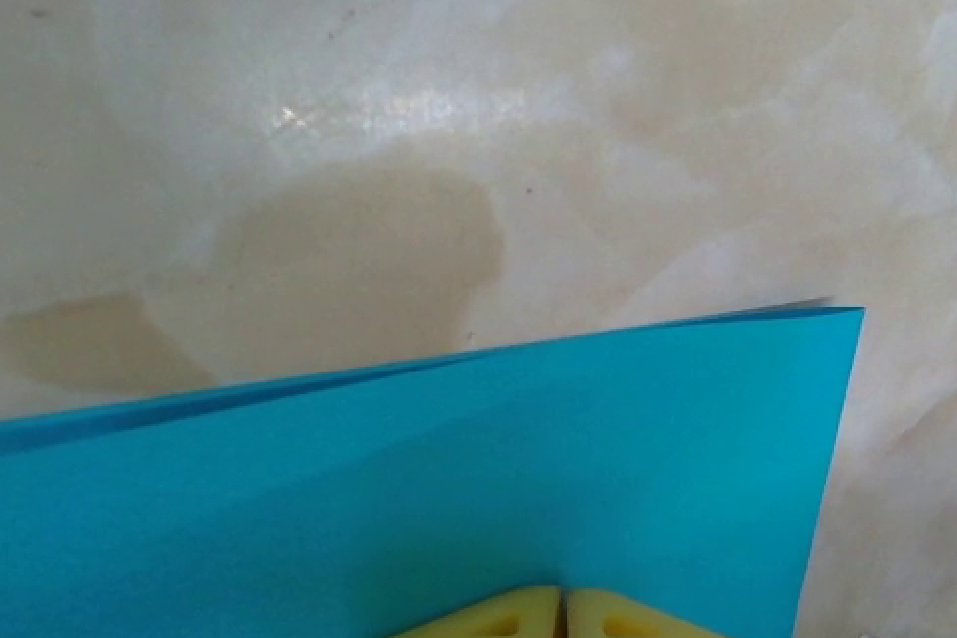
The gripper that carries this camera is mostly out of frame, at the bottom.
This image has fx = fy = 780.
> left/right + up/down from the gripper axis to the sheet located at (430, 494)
13 millimetres to the left, 25 millimetres up.
